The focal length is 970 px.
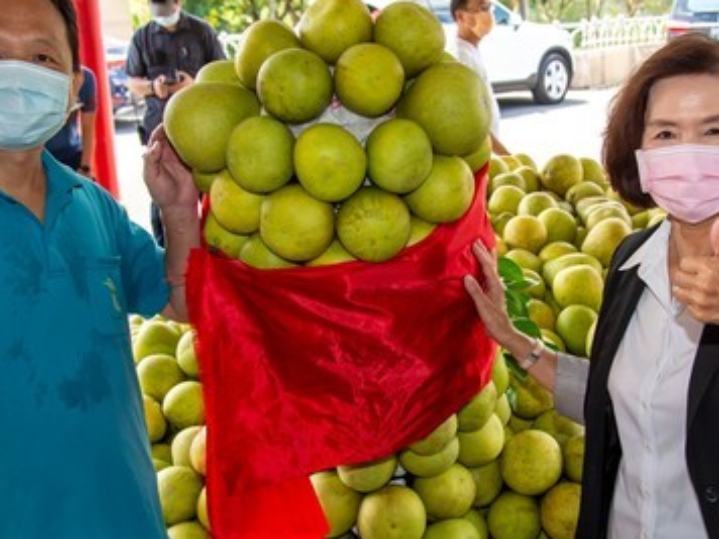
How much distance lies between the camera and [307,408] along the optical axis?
2.06 m

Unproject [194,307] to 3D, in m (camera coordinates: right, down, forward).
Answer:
(-0.35, 0.08, 2.06)

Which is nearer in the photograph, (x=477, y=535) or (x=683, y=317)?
(x=683, y=317)

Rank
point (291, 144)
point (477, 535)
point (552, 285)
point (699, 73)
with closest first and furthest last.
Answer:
point (699, 73)
point (291, 144)
point (477, 535)
point (552, 285)

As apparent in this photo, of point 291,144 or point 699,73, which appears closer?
point 699,73

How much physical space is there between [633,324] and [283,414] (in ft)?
2.47

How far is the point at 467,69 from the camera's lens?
79.3 inches

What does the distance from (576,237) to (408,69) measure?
5.72 feet

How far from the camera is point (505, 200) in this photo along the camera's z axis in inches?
152

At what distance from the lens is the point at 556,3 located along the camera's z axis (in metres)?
35.9

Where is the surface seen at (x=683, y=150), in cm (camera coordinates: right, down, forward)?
(54, -20, 160)

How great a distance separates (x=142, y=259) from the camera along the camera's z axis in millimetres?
2042

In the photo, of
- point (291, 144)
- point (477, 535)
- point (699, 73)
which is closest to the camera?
point (699, 73)

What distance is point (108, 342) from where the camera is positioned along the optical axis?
69.6 inches

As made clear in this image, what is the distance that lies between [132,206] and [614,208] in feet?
24.0

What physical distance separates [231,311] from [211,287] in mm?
67

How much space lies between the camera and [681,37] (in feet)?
5.79

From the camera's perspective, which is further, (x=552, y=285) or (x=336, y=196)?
(x=552, y=285)

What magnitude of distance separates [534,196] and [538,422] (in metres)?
1.34

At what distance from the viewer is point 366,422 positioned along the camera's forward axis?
2.05 m

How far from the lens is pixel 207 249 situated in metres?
2.11

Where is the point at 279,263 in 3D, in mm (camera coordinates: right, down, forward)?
(-167, -13, 2034)

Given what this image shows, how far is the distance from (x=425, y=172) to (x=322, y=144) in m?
0.22
